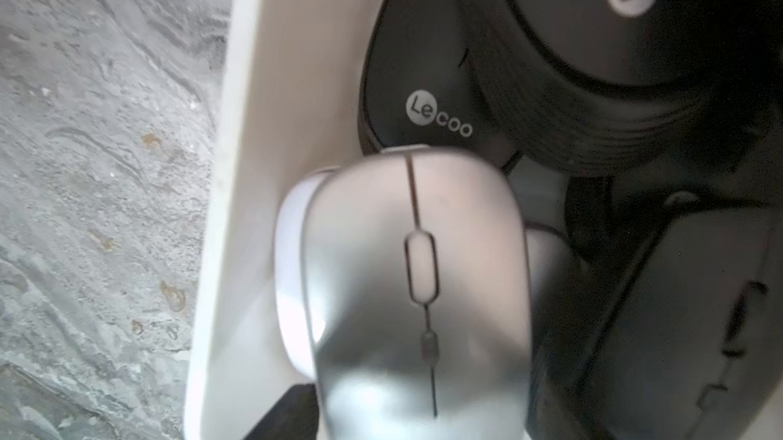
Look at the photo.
In this picture, how far from the camera is the black mouse at (692,313)?
A) 8.1 cm
B) 5.0 cm
A
is the black mouse at (692,313) left of the jaws
A) Yes
B) No
B
In image space from the wrist cam, does the gripper go up or down toward the black mouse at (692,313)?
A) up
B) down
A
